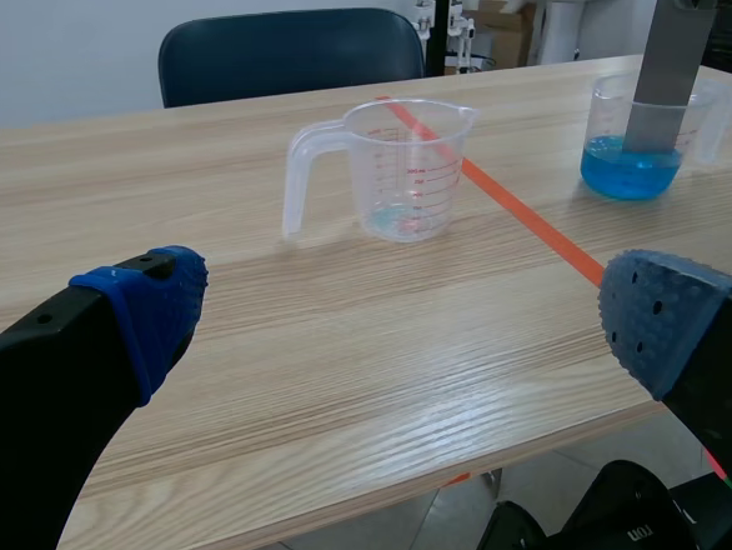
| direct distance the point at [259, 526]–the point at [71, 543] (cm) | 7.6 |
| direct distance the point at [397, 210]–the point at [597, 459] (cm) | 90.1 |
| direct distance the point at [693, 390]–the point at [505, 258] (cm) | 27.8 |
| range delta the point at [505, 258] minus the point at [71, 543] (cm) | 16.7 |
| the point at [471, 491] depth beyond the point at [259, 526] (cm) | 77.2 |
| the point at [397, 210] depth (cm) | 35.8 |
| the point at [693, 390] z-depth (cm) | 8.9 |
